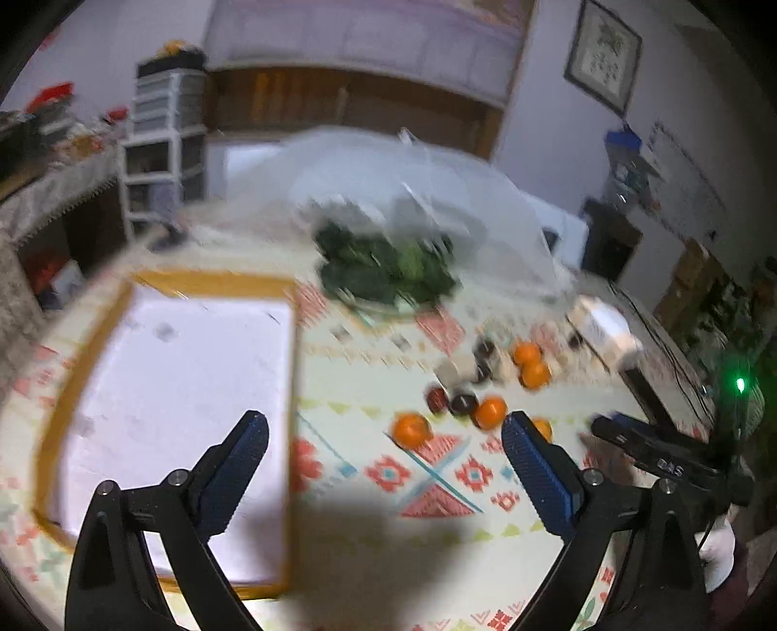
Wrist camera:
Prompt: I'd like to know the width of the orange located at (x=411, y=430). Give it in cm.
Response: roughly 3.2 cm

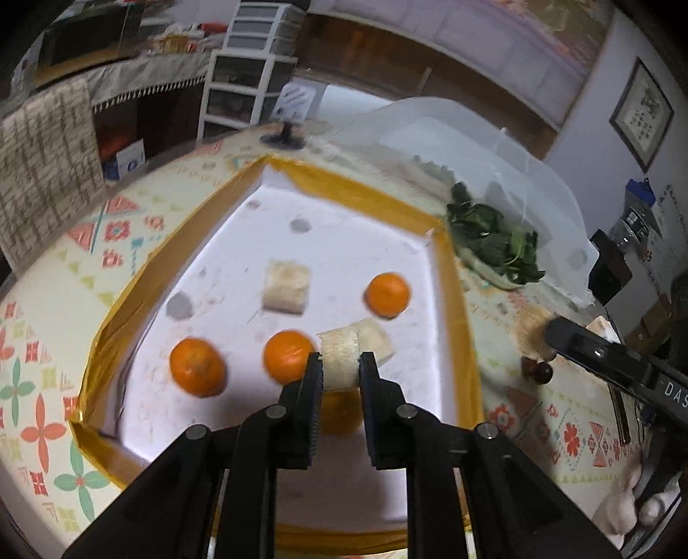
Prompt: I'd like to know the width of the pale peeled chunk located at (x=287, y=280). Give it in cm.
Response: roughly 2.9 cm

